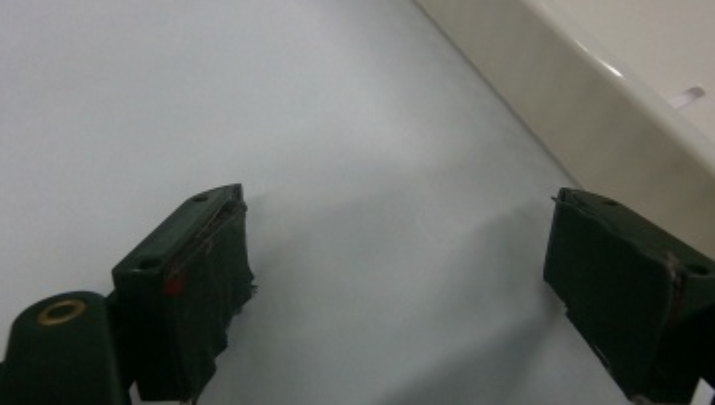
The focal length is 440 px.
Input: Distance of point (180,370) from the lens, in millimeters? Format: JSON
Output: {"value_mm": 66}
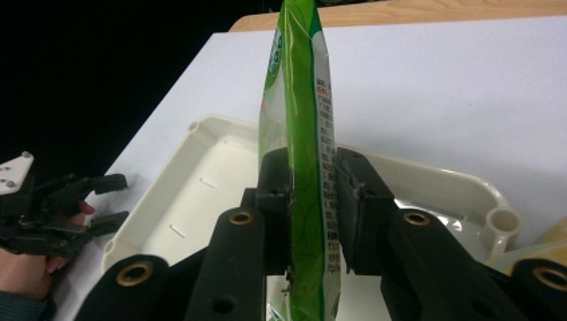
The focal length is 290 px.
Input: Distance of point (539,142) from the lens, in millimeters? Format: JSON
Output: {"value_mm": 206}
